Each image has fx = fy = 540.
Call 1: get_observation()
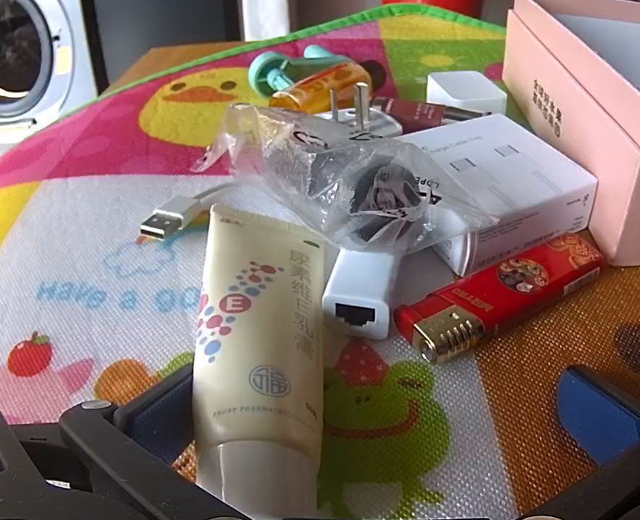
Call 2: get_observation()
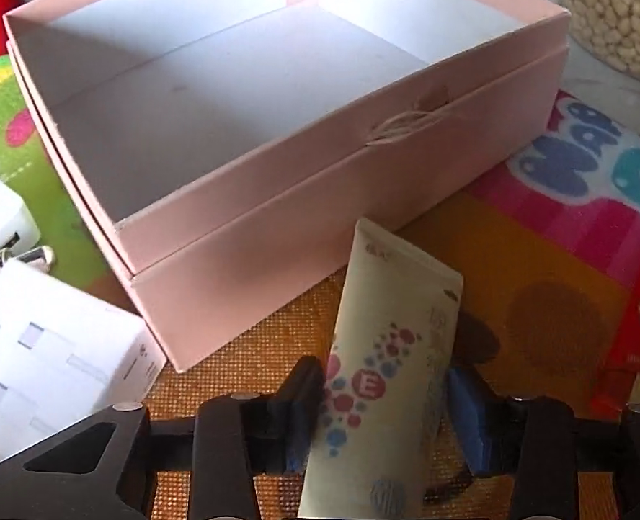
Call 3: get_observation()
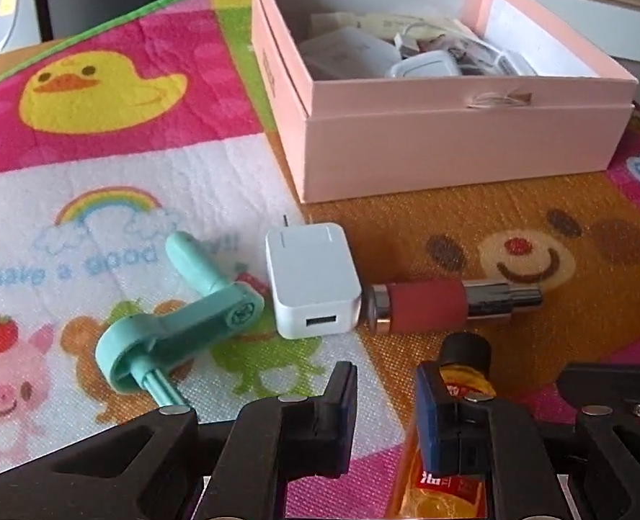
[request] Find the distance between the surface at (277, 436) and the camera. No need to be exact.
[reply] Depth: 9 cm.
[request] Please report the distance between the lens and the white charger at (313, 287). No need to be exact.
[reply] It's about 21 cm away.
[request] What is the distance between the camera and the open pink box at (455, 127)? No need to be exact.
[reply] Somewhere near 26 cm.
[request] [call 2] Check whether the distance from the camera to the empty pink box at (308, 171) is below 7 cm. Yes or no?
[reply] no
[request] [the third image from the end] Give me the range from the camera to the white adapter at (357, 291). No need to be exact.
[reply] That's 16 cm.
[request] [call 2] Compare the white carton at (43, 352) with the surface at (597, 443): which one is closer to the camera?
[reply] The surface at (597, 443).
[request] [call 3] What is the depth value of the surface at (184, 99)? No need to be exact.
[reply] 34 cm or so.
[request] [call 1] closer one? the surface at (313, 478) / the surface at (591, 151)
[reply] Looks like the surface at (313, 478).
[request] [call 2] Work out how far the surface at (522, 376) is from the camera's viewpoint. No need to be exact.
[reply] Approximately 16 cm.
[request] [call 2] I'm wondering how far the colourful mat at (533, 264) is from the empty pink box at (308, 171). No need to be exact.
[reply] About 9 cm.
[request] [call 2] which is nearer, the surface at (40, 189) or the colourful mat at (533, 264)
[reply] The colourful mat at (533, 264), I think.
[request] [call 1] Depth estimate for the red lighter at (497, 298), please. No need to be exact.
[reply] The depth is 16 cm.
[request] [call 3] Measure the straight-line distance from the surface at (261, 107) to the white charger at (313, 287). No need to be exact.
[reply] They're about 17 cm apart.
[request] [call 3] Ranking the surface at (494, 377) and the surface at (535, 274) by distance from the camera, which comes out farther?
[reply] The surface at (535, 274) is further away.
